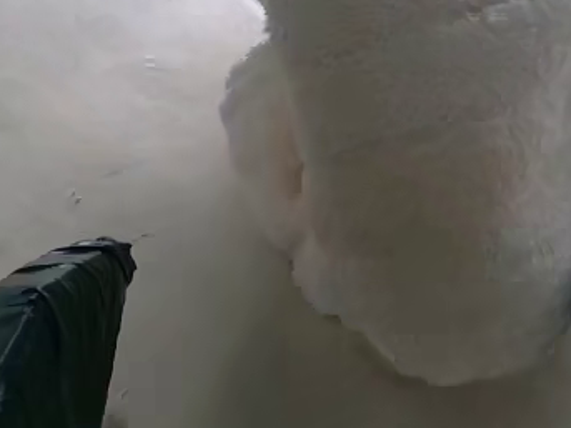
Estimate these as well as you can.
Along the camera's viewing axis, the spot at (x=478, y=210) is 0.08 meters out.
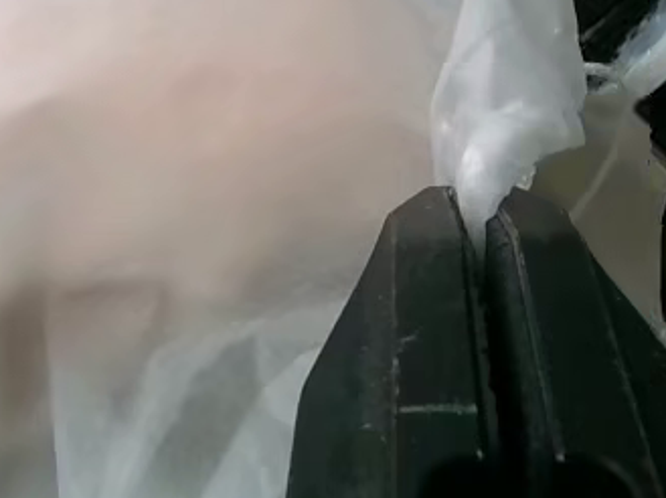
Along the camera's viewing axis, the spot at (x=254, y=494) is 0.11 meters out.
